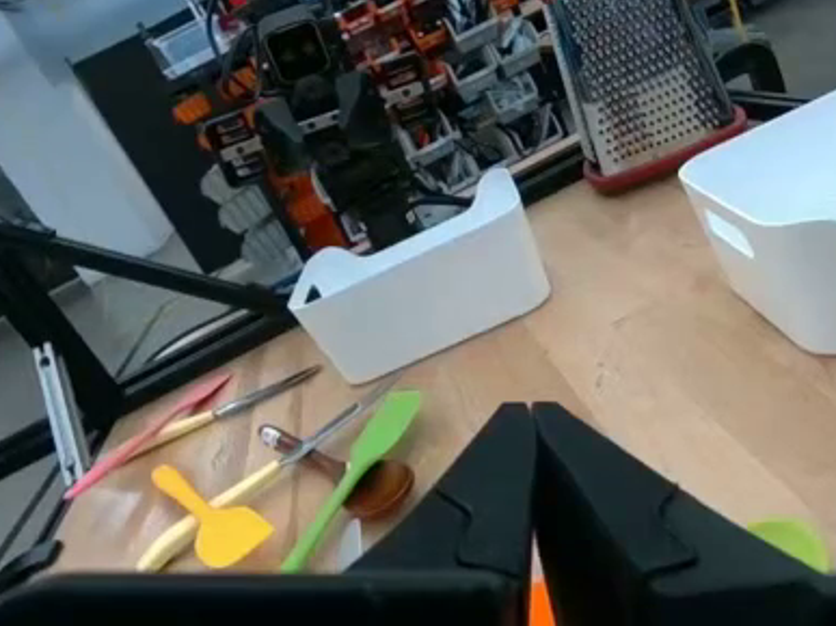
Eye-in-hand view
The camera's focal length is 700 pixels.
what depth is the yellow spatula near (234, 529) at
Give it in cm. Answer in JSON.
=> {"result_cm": 41}
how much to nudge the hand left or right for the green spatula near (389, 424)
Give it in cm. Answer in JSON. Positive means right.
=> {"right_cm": -5}
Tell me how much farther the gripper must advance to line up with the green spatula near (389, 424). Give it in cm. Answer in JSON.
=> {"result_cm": 30}
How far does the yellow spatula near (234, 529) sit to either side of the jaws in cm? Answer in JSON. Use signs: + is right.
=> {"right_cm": -14}
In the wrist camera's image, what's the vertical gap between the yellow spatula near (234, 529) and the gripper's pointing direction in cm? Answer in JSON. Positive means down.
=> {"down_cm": 21}
